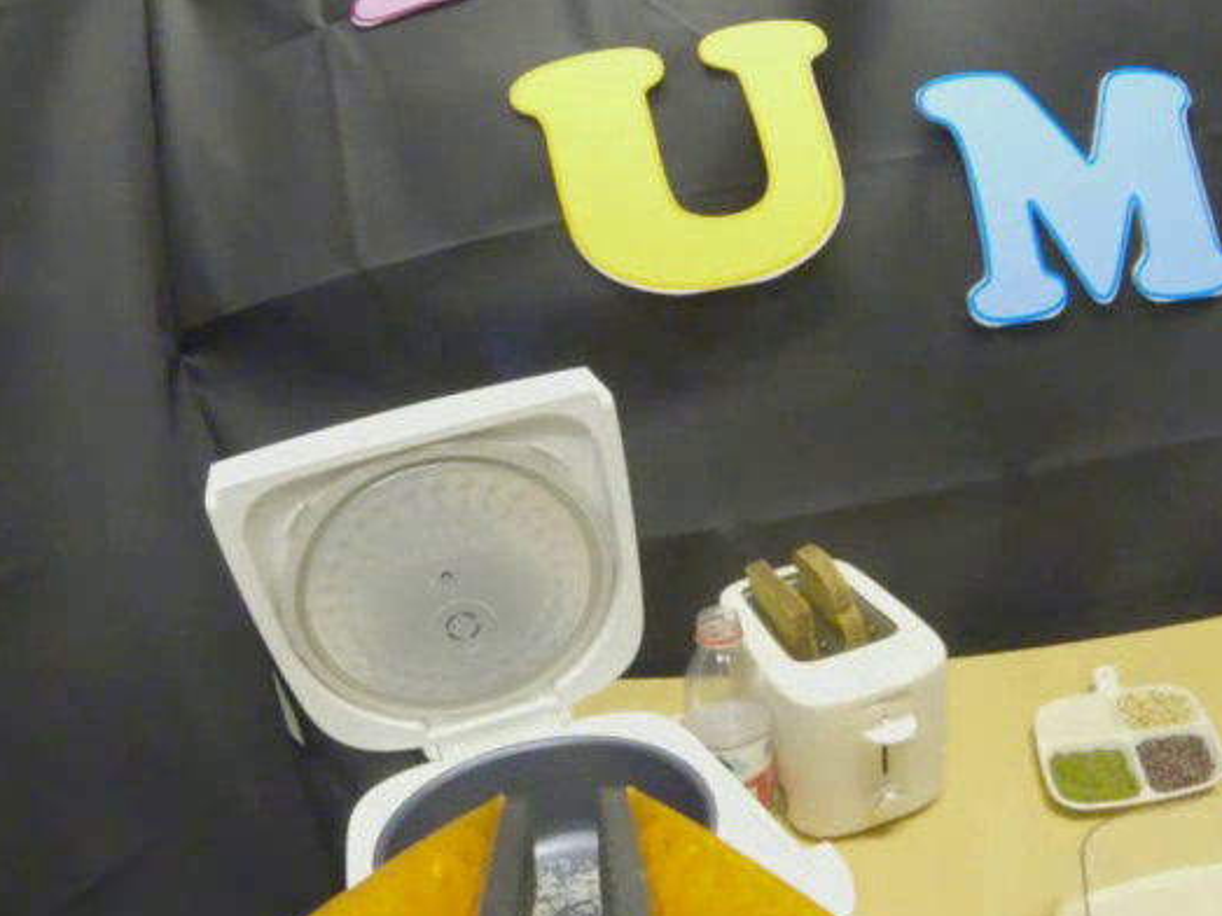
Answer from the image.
> With x growing to the right, is centre_x minus the lid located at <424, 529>'s x less than zero?
No
> Excluding the object nearer the right edge of the view, which one remains, the small bottle located at <725, 716> or the lid?
The lid
